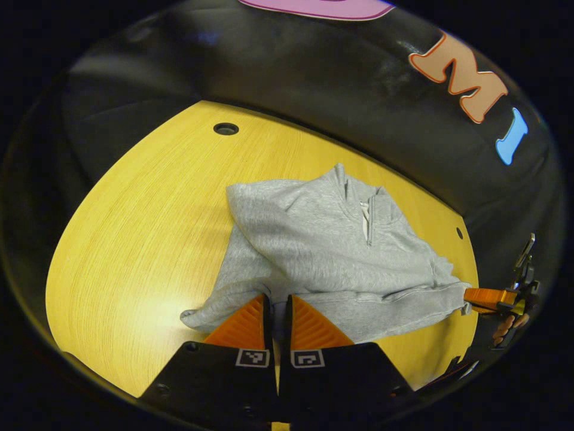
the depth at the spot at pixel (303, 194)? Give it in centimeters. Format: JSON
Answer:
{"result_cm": 29.3}
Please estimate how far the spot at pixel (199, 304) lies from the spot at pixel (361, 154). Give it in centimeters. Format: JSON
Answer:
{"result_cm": 52.6}
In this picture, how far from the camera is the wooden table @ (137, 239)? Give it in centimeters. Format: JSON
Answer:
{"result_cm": 18.3}
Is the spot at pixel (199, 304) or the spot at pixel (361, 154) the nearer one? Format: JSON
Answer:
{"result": "spot at pixel (199, 304)"}
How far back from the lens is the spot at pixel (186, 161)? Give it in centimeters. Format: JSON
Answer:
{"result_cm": 27.6}
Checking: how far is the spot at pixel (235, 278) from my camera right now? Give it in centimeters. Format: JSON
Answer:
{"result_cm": 18.5}
